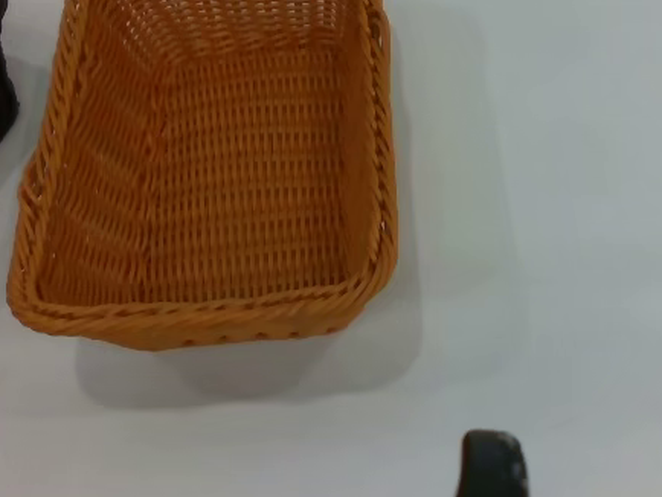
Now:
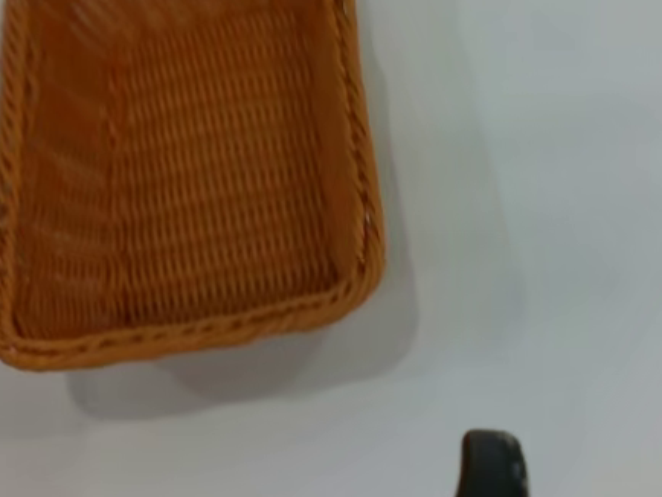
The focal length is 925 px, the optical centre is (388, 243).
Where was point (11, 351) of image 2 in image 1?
[30, 313]
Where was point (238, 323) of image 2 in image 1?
[250, 306]
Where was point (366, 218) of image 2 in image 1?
[382, 225]
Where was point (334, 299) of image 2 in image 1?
[343, 292]
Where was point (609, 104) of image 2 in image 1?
[621, 156]
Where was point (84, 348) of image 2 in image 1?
[101, 315]
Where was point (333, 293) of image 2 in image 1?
[343, 286]
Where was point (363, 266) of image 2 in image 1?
[375, 264]
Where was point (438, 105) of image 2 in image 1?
[459, 144]
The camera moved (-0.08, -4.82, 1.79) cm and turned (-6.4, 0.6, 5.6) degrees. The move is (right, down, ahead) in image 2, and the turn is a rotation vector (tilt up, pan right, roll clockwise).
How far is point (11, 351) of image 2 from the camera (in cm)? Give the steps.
In image 1: (30, 313)
Lens distortion: small
Without the rotation = (30, 313) rotated by (6.4, -0.6, -5.6) degrees = (24, 245)
Parallax in y = 245 - 351 = -106 px
Pixels from centre = 245 - 243 = 2 px
Depth = (focal length × move down - pixels from centre × move ahead) / parallax = (925 × (-4.82) - 2 × 1.79) / (-106) = (-4458.5 - 3.58) / (-106) = -4462.08 / (-106) = 42.1 cm
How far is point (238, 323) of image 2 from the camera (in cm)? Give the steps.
In image 1: (250, 306)
Lens distortion: small
Without the rotation = (250, 306) rotated by (6.4, -0.6, -5.6) degrees = (242, 216)
Parallax in y = 216 - 323 = -107 px
Pixels from centre = 216 - 243 = -27 px
Depth = (focal length × move down - pixels from centre × move ahead) / parallax = (925 × (-4.82) - (-27) × 1.79) / (-107) = (-4458.5 - (-48.33)) / (-107) = -4410.17 / (-107) = 41.2 cm
